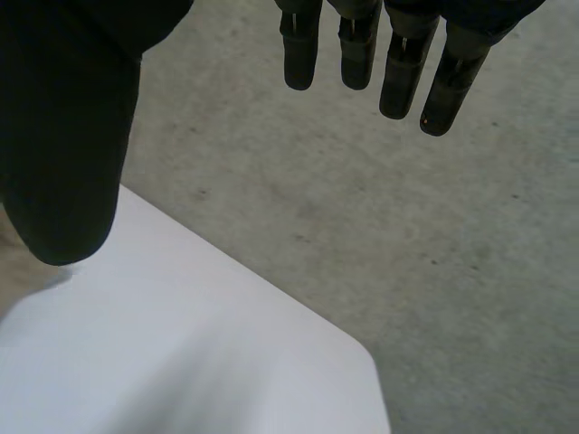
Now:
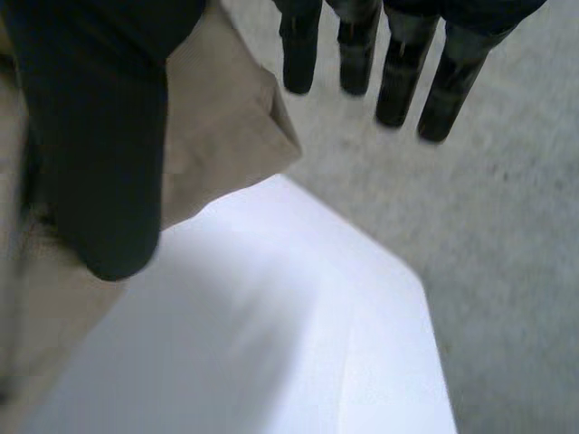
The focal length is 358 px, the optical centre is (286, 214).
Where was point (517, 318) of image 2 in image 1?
[458, 384]
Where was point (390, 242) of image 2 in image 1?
[343, 322]
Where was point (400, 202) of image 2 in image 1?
[348, 287]
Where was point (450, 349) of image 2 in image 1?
[405, 418]
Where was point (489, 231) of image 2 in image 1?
[426, 308]
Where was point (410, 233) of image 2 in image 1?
[359, 313]
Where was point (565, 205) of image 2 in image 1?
[482, 283]
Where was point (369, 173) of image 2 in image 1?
[320, 262]
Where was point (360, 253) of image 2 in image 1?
[317, 337]
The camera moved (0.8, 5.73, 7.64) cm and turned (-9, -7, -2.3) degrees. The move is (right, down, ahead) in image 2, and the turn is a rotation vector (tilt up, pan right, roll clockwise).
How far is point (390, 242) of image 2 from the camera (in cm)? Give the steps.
In image 1: (343, 322)
Lens distortion: small
Corrected for the turn = (343, 322) rotated by (9, 7, 2.3) degrees = (383, 268)
Shift in y = 268 - 242 = 26 px
Pixels from centre = 268 - 214 = 54 px
Depth = (focal length * move down - pixels from centre * move ahead) / shift = (358 * 5.73 - 54 * 7.64) / 26 = (2051.34 - 412.56) / 26 = 1638.78 / 26 = 63.0 cm
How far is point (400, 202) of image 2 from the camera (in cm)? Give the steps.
In image 1: (348, 287)
Lens distortion: small
Corrected for the turn = (348, 287) rotated by (9, 7, 2.3) degrees = (391, 234)
Shift in y = 234 - 202 = 32 px
Pixels from centre = 234 - 214 = 20 px
Depth = (focal length * move down - pixels from centre * move ahead) / shift = (358 * 5.73 - 20 * 7.64) / 32 = (2051.34 - 152.8) / 32 = 1898.54 / 32 = 59.3 cm
